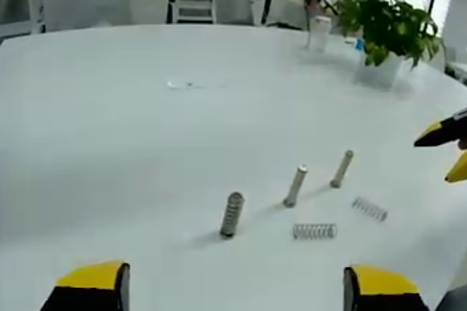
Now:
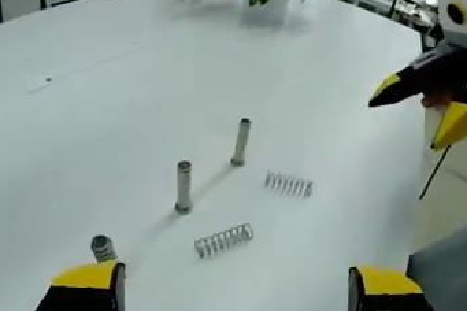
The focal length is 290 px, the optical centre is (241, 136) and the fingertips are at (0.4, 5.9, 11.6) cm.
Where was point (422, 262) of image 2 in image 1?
[452, 298]
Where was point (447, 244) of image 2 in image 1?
out of view
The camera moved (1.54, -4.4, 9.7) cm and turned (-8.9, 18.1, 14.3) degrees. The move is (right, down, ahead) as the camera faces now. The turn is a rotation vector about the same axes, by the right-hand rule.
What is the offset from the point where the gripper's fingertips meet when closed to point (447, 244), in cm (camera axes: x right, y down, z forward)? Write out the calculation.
Same point in image 1: out of view, so can't triangulate
Depth ≈ 22.2 cm
Right of the camera ≈ 20.6 cm
Down from the camera ≈ 10.9 cm
Offset = (right, down, depth) - fingertips = (20.6, 10.9, 22.2) - (0.4, 5.9, 11.6) = (20.2, 5.0, 10.6) cm
Between the fingers? no
